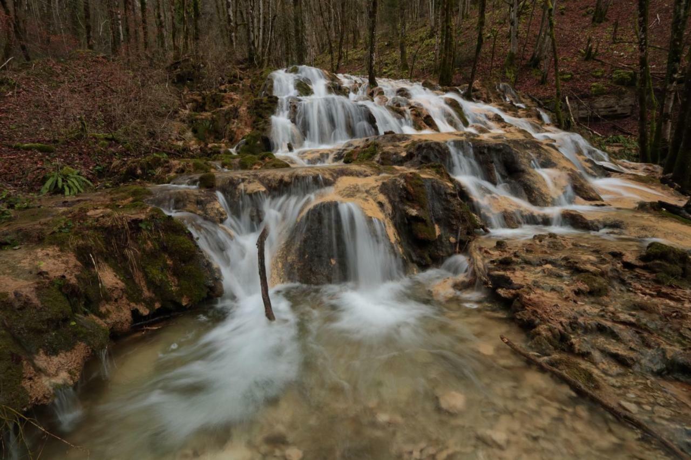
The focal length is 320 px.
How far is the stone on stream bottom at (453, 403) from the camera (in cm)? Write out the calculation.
Edge pixels: (437, 401), (466, 401)
True span: about 28.6 cm
Apparent span = 466 - 437 = 29 px
Distance from the camera = focal length * true span / apparent span = 320 * 28.6 / 29 = 315.6 cm
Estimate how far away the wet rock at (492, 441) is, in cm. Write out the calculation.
Edge pixels: (477, 434), (507, 442)
True span: about 26.5 cm
Apparent span = sqrt((507 - 477)^2 + (442 - 434)^2) = 31 px
Distance from the camera = focal length * true span / apparent span = 320 * 26.5 / 31 = 273.5 cm
